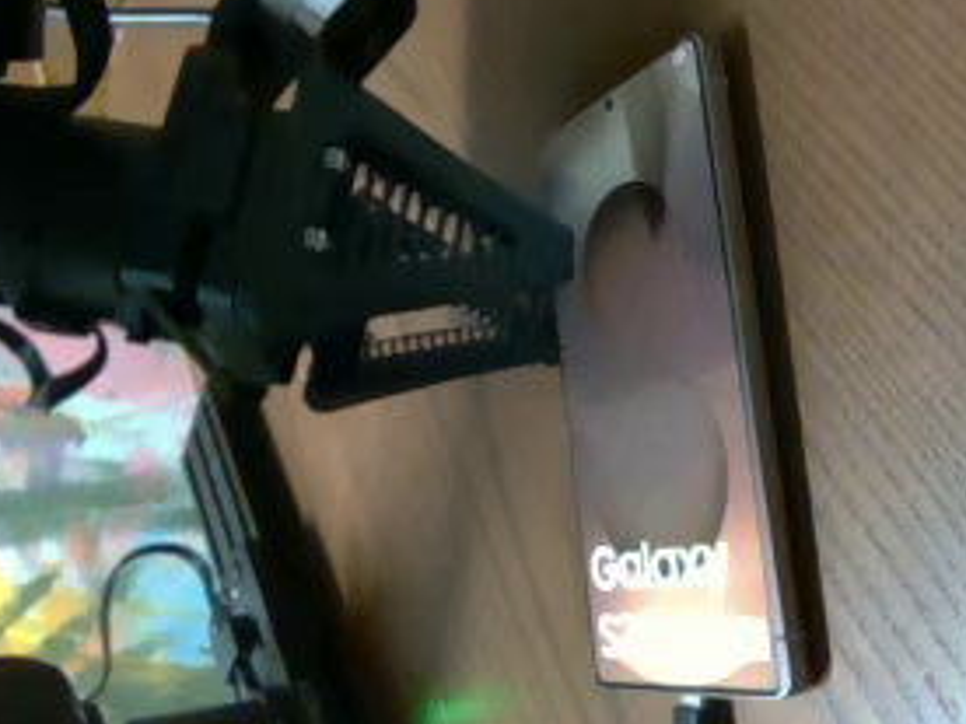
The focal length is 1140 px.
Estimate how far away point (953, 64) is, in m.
0.232
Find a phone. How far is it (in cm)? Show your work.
Location: (680, 498)
Endpoints: (623, 85), (705, 691)
Size in the image = √((705 - 623)² + (691 - 85)²) = 612 px
Actual size ≈ 15.9 cm
Depth = focal length · actual size / size in the image = 1140 · 15.9 / 612 = 29.6 cm
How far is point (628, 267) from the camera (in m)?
0.302
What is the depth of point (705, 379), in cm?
27.8
